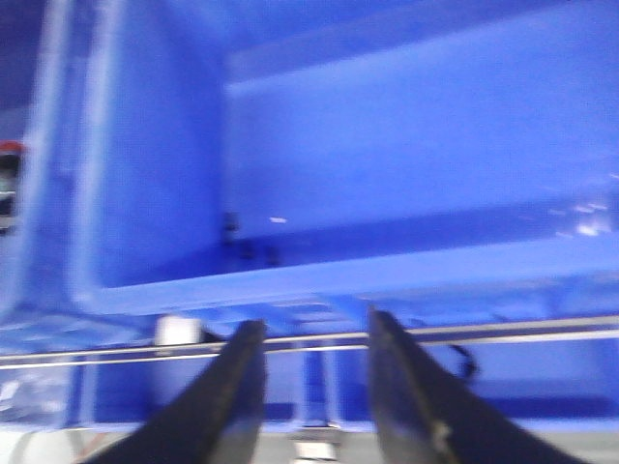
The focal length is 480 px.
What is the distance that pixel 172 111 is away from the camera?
39.3cm

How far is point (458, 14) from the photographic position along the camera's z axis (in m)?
0.445

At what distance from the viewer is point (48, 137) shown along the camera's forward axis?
333 millimetres

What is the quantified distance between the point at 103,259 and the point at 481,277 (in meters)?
0.218

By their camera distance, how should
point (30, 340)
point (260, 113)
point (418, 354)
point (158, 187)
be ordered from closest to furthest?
point (418, 354)
point (158, 187)
point (30, 340)
point (260, 113)

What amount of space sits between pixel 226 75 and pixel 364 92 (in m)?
0.152

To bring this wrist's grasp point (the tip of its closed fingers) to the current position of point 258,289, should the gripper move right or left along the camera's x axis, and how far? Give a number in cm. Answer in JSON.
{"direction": "left", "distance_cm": 2.7}

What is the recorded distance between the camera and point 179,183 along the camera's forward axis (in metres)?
0.386

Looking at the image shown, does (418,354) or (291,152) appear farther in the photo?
(291,152)

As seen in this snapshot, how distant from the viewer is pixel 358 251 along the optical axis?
15.86 inches

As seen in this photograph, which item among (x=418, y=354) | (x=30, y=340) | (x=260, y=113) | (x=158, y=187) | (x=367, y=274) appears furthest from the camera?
(x=260, y=113)

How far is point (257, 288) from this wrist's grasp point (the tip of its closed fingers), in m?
0.129

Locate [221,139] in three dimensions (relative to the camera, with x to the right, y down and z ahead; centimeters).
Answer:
(-8.3, -8.0, 47.0)

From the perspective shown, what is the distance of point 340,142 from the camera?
17.38 inches

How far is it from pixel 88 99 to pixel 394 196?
0.258 m

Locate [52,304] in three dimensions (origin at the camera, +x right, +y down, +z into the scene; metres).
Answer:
(-0.168, 0.056, 0.318)

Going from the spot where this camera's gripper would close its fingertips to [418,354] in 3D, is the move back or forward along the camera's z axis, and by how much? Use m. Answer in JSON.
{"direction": "back", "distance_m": 0.026}

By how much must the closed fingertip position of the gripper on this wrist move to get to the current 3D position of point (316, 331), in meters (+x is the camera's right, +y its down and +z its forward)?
(0.006, 0.066, 0.308)

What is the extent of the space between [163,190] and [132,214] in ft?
0.143

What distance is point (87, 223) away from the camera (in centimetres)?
29.2

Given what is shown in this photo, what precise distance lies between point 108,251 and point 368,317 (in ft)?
0.755

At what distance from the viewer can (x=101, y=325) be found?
37.1 cm

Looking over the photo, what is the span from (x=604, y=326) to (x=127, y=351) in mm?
393

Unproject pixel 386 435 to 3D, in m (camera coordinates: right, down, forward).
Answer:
(0.013, 0.036, 0.080)

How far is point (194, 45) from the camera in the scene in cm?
45.0

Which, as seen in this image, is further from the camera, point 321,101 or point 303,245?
point 321,101

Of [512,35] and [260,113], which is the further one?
[260,113]
